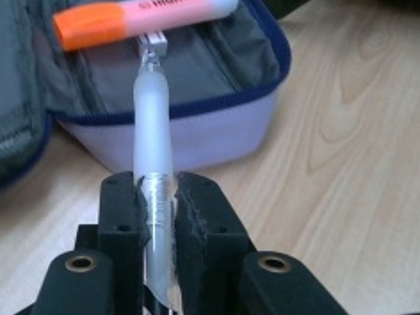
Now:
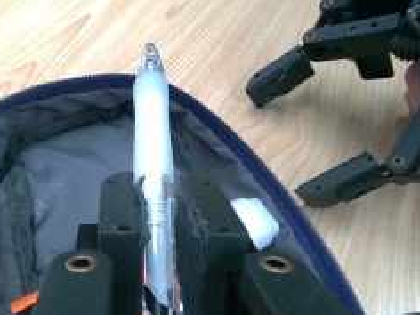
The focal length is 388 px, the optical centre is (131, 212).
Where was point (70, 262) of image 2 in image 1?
on the gripper
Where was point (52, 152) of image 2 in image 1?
out of view
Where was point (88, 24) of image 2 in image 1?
out of view
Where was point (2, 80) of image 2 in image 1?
out of view
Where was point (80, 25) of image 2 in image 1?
out of view
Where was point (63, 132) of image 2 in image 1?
out of view
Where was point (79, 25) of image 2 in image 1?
out of view
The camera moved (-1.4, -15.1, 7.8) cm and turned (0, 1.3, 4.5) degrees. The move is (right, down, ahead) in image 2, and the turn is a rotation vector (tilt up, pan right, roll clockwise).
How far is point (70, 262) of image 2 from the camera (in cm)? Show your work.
Same point in image 1: it moves with the camera, so can't triangulate
Depth ≈ 7.7 cm
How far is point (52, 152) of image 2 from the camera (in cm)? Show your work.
Same point in image 1: out of view, so can't triangulate
Depth ≈ 21.5 cm
